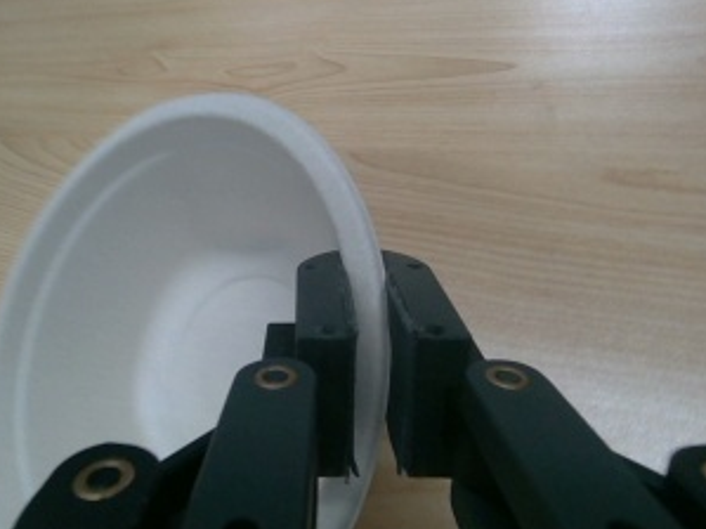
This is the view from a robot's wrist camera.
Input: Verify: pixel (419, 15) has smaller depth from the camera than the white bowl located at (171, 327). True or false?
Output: false
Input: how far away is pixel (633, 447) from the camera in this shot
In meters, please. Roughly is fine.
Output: I'd estimate 0.14 meters.
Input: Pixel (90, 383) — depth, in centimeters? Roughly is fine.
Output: I'd estimate 18 centimeters.
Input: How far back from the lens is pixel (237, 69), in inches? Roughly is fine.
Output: Roughly 10 inches.
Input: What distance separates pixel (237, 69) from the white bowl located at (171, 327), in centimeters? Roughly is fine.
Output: I get 13 centimeters.
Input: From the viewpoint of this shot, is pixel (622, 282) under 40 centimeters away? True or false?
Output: true
